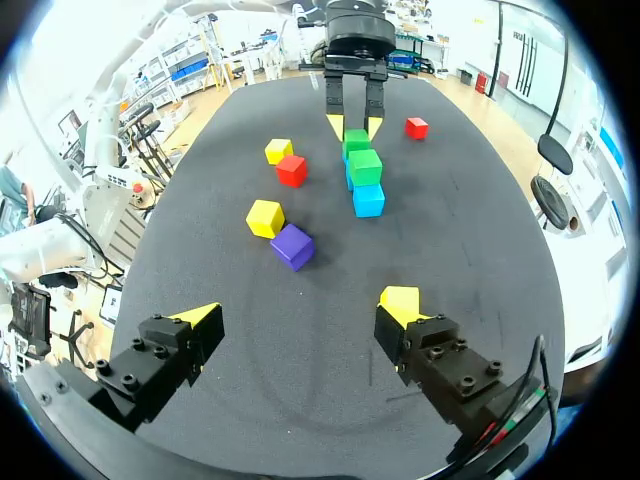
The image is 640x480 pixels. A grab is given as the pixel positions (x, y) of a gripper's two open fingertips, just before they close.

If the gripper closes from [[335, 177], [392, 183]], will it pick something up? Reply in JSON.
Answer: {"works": true}

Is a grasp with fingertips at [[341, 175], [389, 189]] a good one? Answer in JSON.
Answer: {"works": true}

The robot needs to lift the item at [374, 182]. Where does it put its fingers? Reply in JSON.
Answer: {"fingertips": [[342, 186], [387, 183]]}

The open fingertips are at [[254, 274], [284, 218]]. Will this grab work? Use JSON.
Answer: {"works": false, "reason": "slips"}

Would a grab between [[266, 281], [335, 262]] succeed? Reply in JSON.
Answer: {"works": false, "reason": "slips"}

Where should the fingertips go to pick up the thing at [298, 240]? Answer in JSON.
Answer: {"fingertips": [[262, 262], [327, 242]]}

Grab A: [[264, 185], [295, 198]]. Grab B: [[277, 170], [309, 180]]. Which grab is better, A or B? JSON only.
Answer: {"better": "B", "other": "misses"}

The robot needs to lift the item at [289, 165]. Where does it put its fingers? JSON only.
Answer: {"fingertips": [[278, 193], [307, 160]]}

